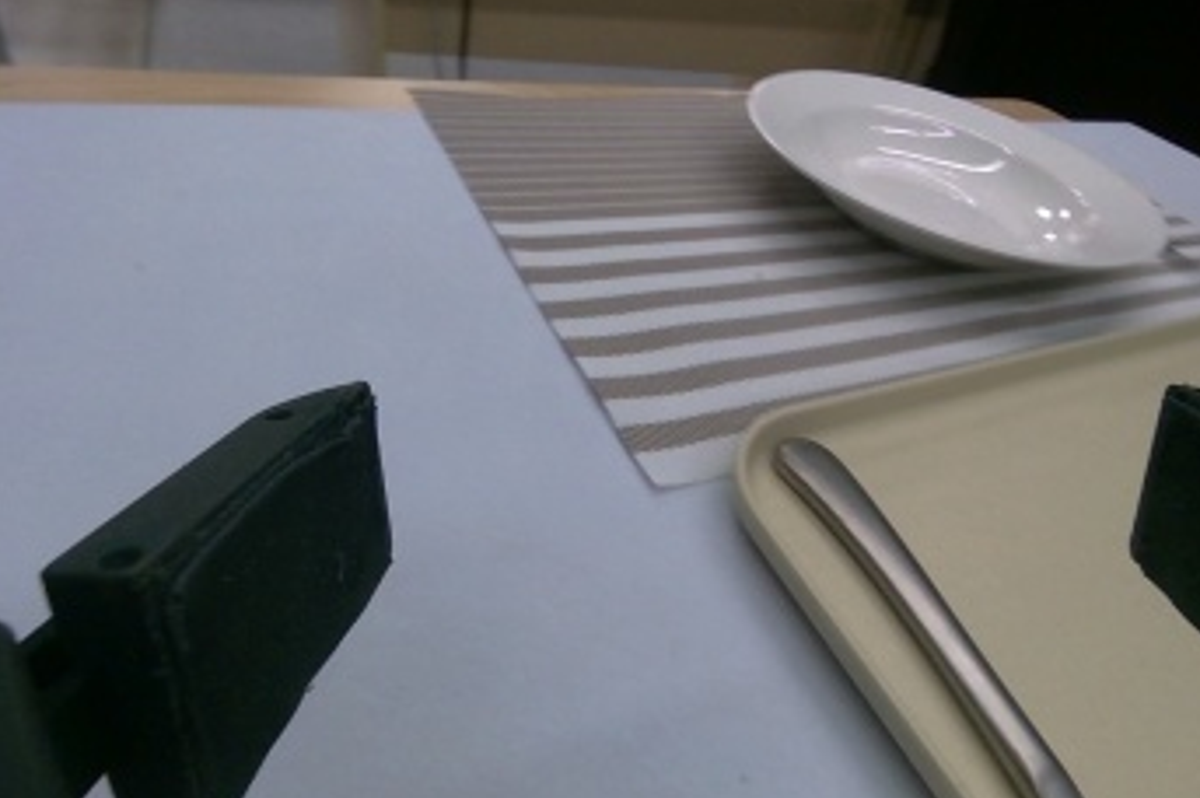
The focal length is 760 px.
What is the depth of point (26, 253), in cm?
23.5
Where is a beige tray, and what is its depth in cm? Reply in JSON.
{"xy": [995, 449], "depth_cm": 25.3}
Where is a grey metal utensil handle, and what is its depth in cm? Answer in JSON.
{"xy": [816, 474], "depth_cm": 21.5}
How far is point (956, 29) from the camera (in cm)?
148.8
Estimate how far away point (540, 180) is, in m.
0.344
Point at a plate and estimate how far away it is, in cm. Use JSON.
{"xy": [949, 180], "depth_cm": 43.2}
